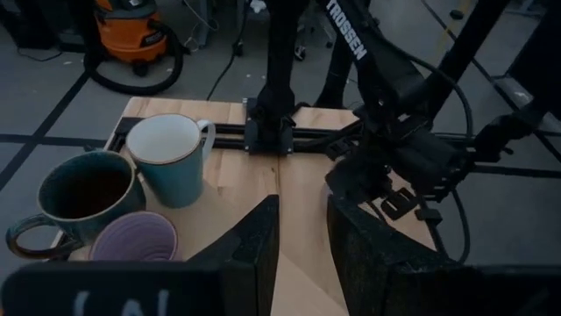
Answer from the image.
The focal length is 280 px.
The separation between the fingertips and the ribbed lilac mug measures 30.2cm.
